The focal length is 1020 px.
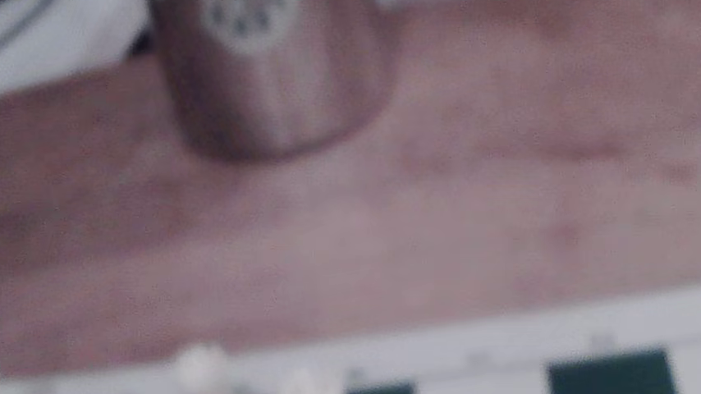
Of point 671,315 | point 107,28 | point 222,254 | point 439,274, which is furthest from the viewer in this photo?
point 107,28

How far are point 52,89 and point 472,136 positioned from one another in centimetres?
27.8

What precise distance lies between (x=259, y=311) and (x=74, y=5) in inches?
17.94

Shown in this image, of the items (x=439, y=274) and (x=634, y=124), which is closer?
(x=439, y=274)

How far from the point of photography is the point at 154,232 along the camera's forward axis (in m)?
0.407

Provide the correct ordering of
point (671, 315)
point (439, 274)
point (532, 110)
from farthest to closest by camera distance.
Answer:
point (532, 110) → point (439, 274) → point (671, 315)

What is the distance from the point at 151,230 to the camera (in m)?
0.408

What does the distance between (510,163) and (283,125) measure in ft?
0.325

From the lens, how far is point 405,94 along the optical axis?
468 mm

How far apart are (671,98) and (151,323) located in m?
0.234

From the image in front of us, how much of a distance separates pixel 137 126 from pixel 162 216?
97 millimetres

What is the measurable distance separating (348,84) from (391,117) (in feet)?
0.088

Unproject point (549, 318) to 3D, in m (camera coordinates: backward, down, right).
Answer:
(-0.312, 0.038, 0.062)

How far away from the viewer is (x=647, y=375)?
281mm

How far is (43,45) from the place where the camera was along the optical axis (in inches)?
25.83

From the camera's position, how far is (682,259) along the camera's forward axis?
1.055 ft

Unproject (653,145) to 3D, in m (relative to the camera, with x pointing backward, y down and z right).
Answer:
(-0.385, -0.021, 0.118)

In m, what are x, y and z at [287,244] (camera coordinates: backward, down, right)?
(-0.379, 0.017, -0.023)

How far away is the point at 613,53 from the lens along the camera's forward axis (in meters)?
0.462

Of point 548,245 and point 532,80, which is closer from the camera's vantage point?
point 548,245

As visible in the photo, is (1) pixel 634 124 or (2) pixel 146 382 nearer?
(2) pixel 146 382

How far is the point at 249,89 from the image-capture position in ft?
1.387

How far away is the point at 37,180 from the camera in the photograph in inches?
18.72
